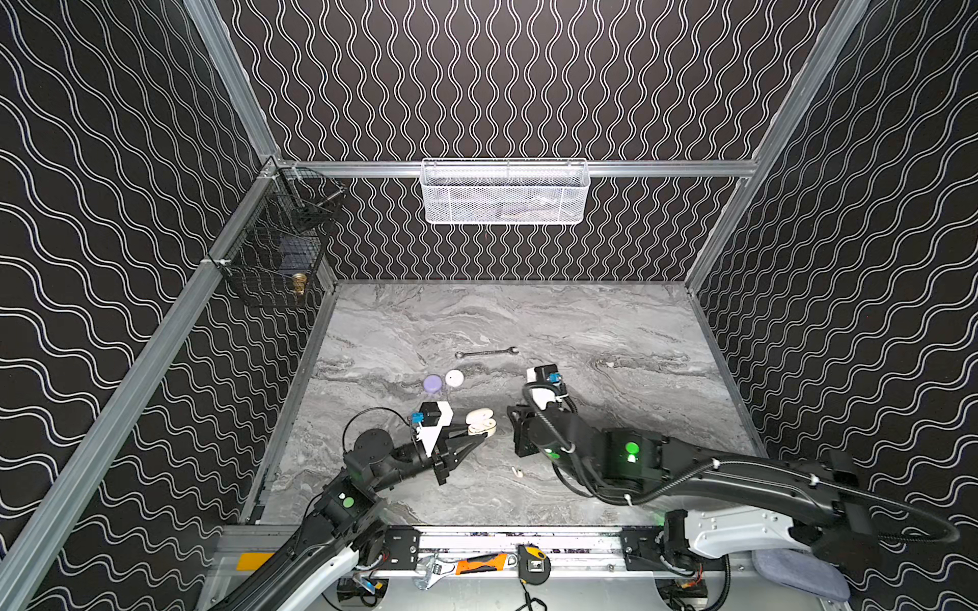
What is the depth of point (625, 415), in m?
0.943
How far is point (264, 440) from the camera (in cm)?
93.1
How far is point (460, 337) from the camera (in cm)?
109.4
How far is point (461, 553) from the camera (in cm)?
77.2
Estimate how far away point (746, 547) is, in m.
0.559
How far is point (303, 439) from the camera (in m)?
0.906
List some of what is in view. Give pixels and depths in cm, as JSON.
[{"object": "white earbud charging case", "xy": [451, 375], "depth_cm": 100.4}, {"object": "purple earbud charging case", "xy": [433, 383], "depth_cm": 98.2}, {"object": "black yellow tape measure", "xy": [531, 560], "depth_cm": 72.2}, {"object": "grey cloth pad", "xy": [793, 569], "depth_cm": 71.8}, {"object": "silver combination wrench", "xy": [512, 350], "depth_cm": 106.1}, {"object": "brass padlock in basket", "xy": [299, 279], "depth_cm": 83.2}]
